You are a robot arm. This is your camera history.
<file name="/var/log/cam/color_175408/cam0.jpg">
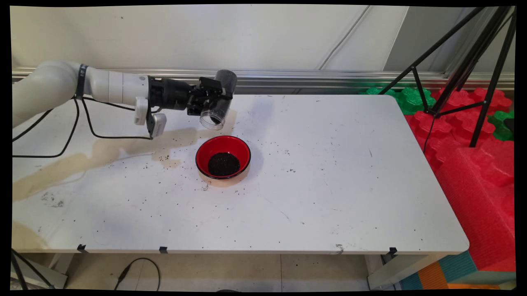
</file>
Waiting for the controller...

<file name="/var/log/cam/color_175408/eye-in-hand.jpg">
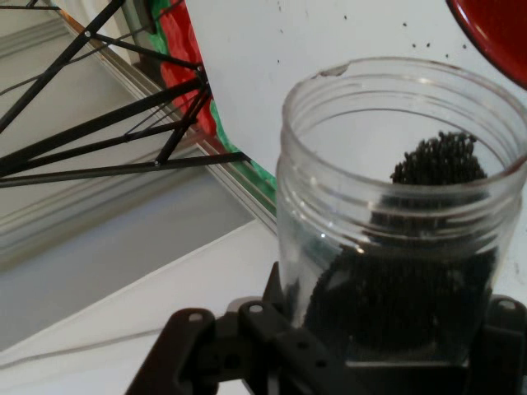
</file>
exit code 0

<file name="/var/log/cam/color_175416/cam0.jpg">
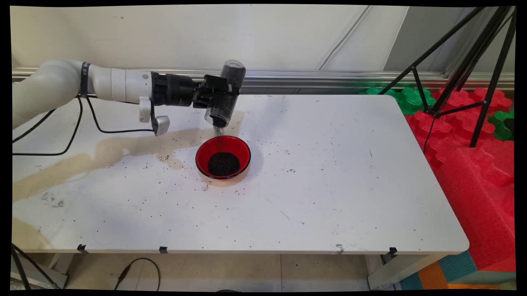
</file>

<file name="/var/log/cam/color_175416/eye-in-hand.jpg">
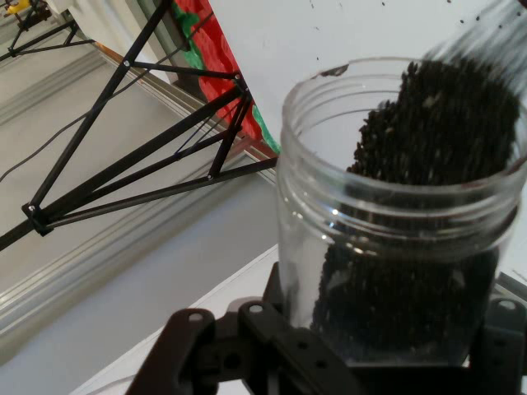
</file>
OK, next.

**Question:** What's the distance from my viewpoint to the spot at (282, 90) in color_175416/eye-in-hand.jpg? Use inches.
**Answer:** 26.1

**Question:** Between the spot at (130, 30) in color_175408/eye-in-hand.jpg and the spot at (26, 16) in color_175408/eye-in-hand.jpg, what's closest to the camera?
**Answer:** spot at (130, 30) in color_175408/eye-in-hand.jpg

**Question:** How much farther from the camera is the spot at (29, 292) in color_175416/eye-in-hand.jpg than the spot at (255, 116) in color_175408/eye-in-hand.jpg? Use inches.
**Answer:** 13.4

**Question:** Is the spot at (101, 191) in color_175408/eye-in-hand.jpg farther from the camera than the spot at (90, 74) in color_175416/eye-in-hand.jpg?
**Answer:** No

